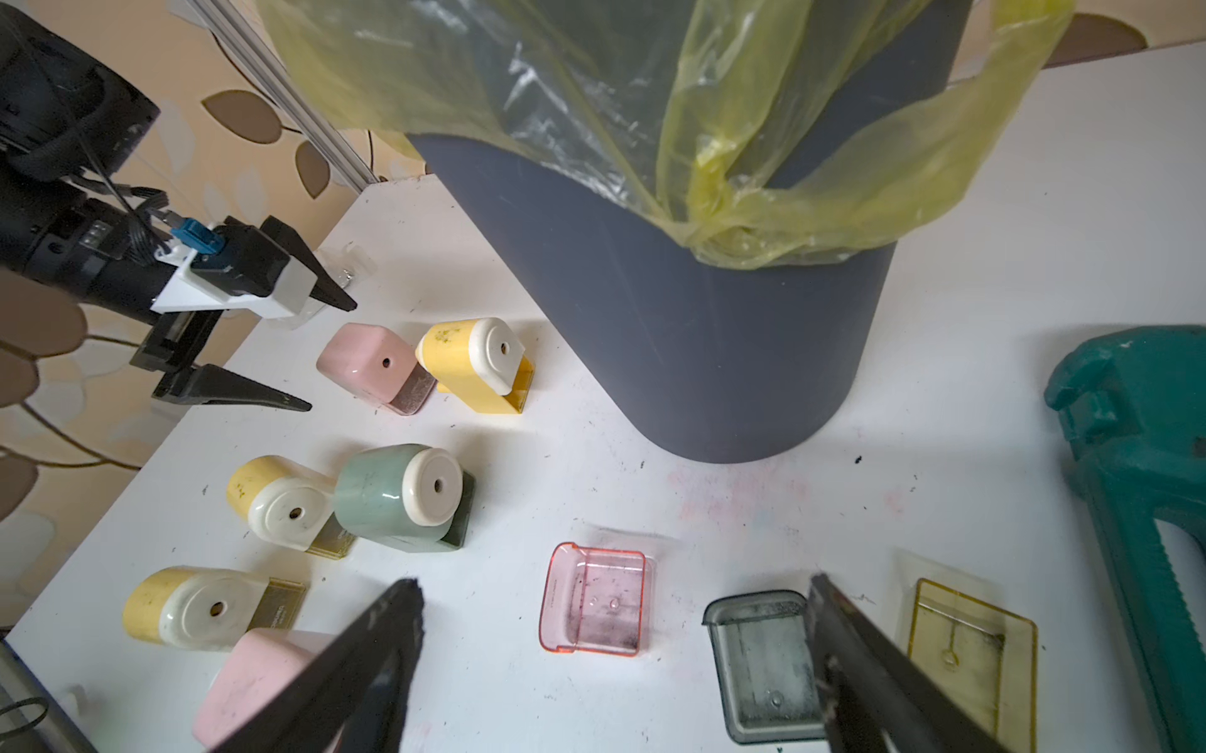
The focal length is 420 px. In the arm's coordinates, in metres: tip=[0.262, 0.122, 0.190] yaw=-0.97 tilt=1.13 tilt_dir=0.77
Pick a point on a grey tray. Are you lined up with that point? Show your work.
Grey tray: pixel (757, 666)
Spot straight below the gripper: (725, 667)
Gap right in the picture: about 0.017 m
Gap up in the picture: about 0.000 m
Picture right, in the arm's axes = (cos(yaw), sin(yaw)) = (cos(-0.97), sin(-0.97)) = (0.565, -0.825)
Picture up, in the arm's axes = (-sin(yaw), cos(yaw)) = (0.825, 0.565)
Move = gap right * picture right + gap up * picture up = 0.017 * (0.565, -0.825) + 0.000 * (0.825, 0.565) = (0.010, -0.014) m
New position = tip + move = (0.262, 0.122) + (0.010, -0.014) = (0.272, 0.108) m
Distance to move = sqrt(0.010^2 + (-0.014)^2) = 0.017 m
Lined up (within 0.02 m)? 0.017 < 0.02, so yes
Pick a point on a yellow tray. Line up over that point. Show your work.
Yellow tray: pixel (972, 645)
Spot straight below the gripper: (725, 667)
Gap right in the picture: about 0.120 m
Gap up in the picture: about 0.007 m
Picture right, in the arm's axes = (cos(yaw), sin(yaw)) = (cos(-0.97), sin(-0.97)) = (0.565, -0.825)
Picture up, in the arm's axes = (-sin(yaw), cos(yaw)) = (0.825, 0.565)
Move = gap right * picture right + gap up * picture up = 0.120 * (0.565, -0.825) + 0.007 * (0.825, 0.565) = (0.074, -0.095) m
New position = tip + move = (0.262, 0.122) + (0.074, -0.095) = (0.336, 0.027) m
Distance to move = sqrt(0.074^2 + (-0.095)^2) = 0.120 m
Lined up already (within 0.02 m)? 0.120 >= 0.02, so no
